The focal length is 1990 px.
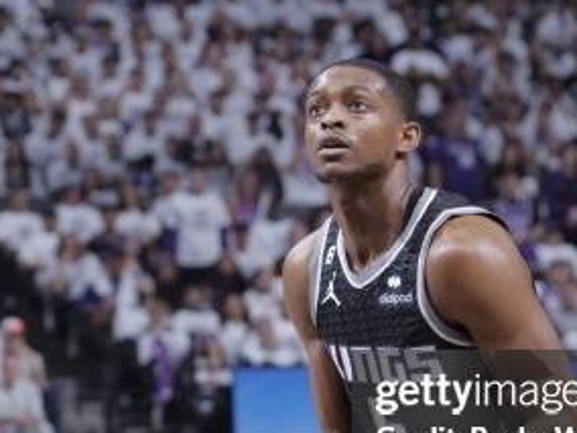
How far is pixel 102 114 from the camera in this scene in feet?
55.9

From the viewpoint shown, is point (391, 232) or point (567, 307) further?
point (567, 307)

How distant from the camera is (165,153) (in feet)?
55.6

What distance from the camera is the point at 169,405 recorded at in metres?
14.7

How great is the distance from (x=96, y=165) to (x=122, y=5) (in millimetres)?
3001

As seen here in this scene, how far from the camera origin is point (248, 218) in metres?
16.3

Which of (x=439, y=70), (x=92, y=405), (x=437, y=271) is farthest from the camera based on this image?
(x=439, y=70)

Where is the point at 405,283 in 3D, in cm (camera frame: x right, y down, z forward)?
(30, 17, 517)

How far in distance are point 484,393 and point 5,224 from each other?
1106 cm

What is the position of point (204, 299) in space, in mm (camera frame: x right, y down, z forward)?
(-637, 630, 15001)

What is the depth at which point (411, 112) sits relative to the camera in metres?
5.35

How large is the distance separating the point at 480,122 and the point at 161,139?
3.03 m

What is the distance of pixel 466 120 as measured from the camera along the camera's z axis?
17794 millimetres

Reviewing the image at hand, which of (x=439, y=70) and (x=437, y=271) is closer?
(x=437, y=271)

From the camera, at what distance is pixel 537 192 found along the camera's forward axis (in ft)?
56.4

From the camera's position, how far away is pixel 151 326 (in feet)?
48.4

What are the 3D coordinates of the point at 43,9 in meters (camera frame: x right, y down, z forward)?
(-2.30, -1.95, 18.67)

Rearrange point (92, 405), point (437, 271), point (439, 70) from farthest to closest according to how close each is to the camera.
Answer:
point (439, 70), point (92, 405), point (437, 271)

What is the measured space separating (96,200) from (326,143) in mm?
11208

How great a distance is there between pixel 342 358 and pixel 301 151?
1188 centimetres

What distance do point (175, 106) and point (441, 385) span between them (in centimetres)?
1224

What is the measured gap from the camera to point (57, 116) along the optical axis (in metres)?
17.1

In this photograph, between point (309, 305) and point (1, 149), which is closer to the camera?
point (309, 305)
